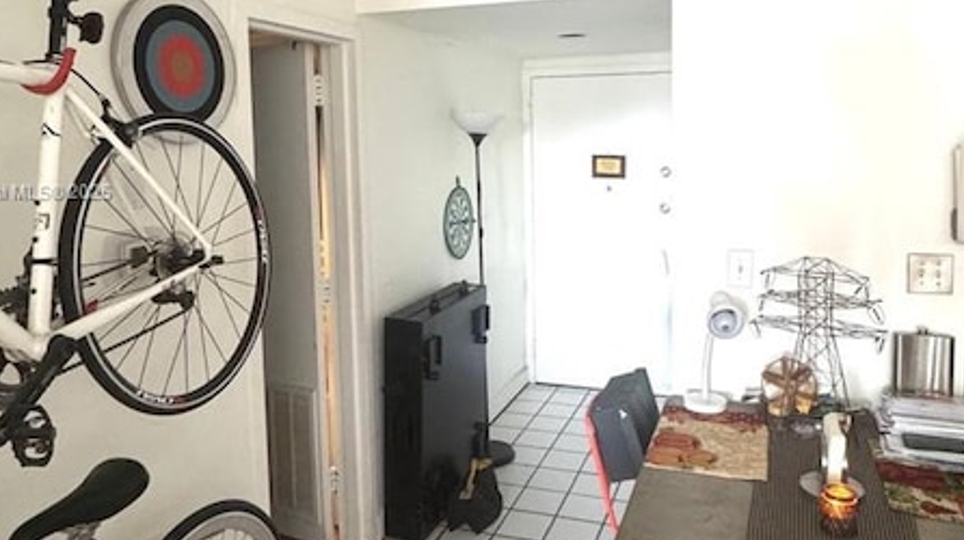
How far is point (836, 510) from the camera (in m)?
1.562
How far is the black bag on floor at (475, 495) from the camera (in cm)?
295.7
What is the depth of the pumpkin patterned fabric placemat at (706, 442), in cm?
204.5
